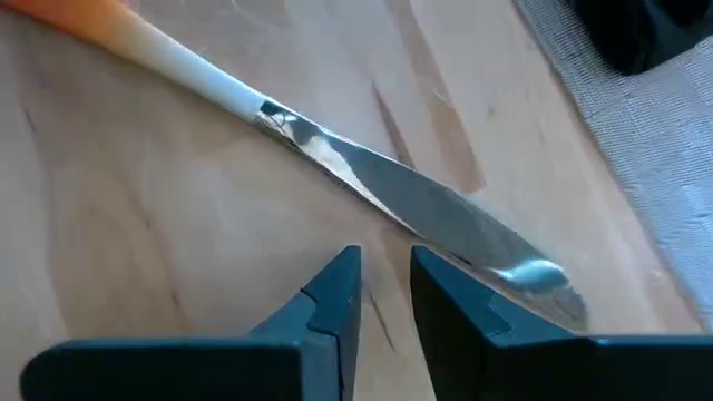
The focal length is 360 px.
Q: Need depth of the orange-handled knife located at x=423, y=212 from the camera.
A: The camera depth at the orange-handled knife located at x=423, y=212 is 12 cm.
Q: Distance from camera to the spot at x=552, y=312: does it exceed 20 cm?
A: no
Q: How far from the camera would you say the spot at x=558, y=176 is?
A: Looking through the camera, the spot at x=558, y=176 is about 13 cm away.
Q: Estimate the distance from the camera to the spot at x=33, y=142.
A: The spot at x=33, y=142 has a depth from the camera of 10 cm.
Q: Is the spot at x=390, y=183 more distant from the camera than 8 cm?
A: yes
